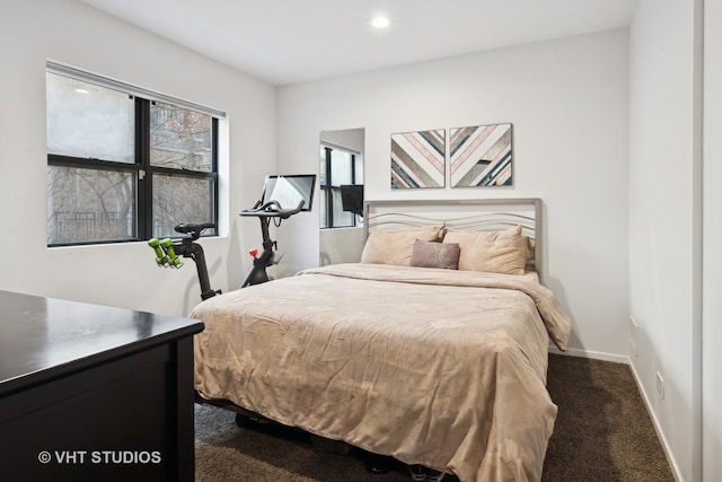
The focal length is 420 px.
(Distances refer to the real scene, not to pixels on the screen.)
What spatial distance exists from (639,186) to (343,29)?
241 centimetres

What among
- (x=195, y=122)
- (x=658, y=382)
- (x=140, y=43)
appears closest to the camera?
(x=658, y=382)

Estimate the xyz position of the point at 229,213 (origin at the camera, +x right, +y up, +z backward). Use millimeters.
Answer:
(-1295, 267, -4148)

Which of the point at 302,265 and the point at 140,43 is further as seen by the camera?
the point at 302,265

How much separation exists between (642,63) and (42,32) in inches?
149

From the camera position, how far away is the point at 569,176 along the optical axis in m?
3.41

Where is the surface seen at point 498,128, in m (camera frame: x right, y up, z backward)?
(1.18, 0.97, -3.63)

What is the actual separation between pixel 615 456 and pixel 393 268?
1.84 metres

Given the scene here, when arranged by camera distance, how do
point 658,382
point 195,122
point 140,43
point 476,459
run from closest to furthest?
point 476,459
point 658,382
point 140,43
point 195,122

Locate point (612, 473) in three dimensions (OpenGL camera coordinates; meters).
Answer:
(1.09, -1.01, -1.84)

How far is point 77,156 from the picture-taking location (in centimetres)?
298

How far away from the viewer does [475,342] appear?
1.59m

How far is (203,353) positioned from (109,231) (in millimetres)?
1662

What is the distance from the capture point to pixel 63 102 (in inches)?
116

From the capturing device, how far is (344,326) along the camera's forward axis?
6.04ft

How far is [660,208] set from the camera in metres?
2.13

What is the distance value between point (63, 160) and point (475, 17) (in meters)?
3.08

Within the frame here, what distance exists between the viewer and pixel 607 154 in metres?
3.29

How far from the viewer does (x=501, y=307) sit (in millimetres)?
2059

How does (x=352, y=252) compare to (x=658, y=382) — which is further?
(x=352, y=252)

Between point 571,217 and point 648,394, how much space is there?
144 centimetres

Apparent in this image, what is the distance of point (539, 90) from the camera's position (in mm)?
3506

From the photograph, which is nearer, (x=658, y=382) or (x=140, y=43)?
(x=658, y=382)
